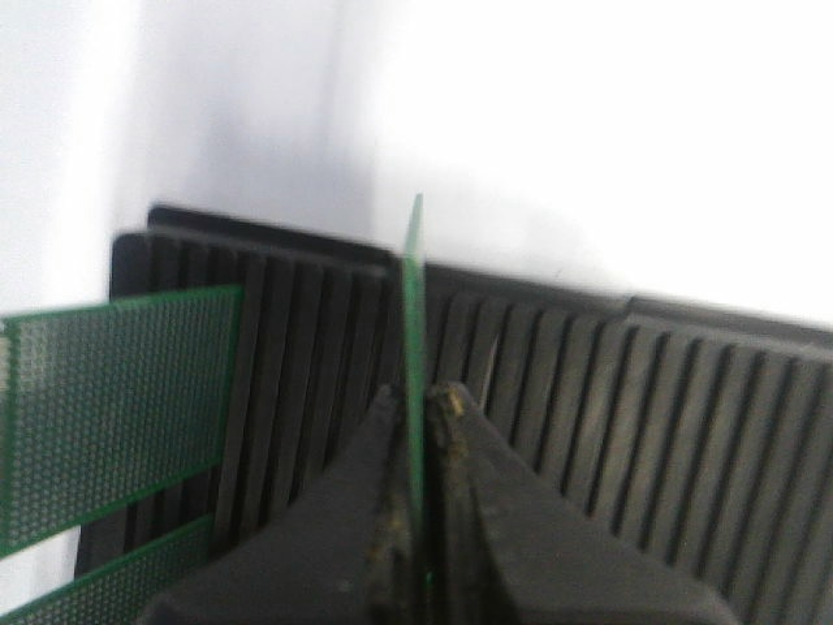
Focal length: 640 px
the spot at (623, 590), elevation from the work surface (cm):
18
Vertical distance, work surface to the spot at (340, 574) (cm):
18
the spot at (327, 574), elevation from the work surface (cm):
18
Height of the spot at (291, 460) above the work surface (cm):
3
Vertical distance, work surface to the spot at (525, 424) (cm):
3
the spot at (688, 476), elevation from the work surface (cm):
3
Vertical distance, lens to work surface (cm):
23
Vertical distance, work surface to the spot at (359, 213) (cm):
0
